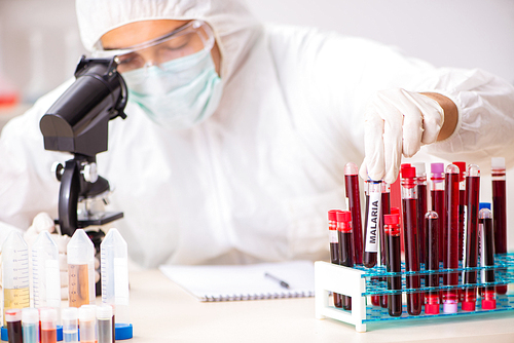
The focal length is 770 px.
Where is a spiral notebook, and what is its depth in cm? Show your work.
Position in the image: (244, 279)
Endpoints: (166, 275), (314, 279)
Size in pixels = √((314 - 166)² + (279 - 275)²) = 148 px
Actual size ≈ 19.3 cm
Depth = focal length × actual size / size in pixels = 770 × 19.3 / 148 = 100.4 cm
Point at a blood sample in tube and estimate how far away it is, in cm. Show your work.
Position in the image: (451, 239)
Endpoints: (450, 312), (452, 164)
Size in pixels = √((452 - 450)² + (312 - 164)²) = 148 px
Actual size ≈ 15.1 cm
Depth = focal length × actual size / size in pixels = 770 × 15.1 / 148 = 78.6 cm
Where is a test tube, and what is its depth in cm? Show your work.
Position in the image: (411, 238)
Endpoints: (408, 166), (414, 314)
Size in pixels = √((414 - 408)² + (314 - 166)²) = 148 px
Actual size ≈ 14.9 cm
Depth = focal length × actual size / size in pixels = 770 × 14.9 / 148 = 77.5 cm
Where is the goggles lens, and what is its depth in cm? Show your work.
Position in the image: (162, 47)
Endpoints: (95, 56), (213, 34)
Size in pixels = √((213 - 95)² + (56 - 34)²) = 120 px
Actual size ≈ 17.3 cm
Depth = focal length × actual size / size in pixels = 770 × 17.3 / 120 = 111.0 cm
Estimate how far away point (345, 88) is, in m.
1.122
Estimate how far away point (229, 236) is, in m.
1.181
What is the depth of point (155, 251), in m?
1.212
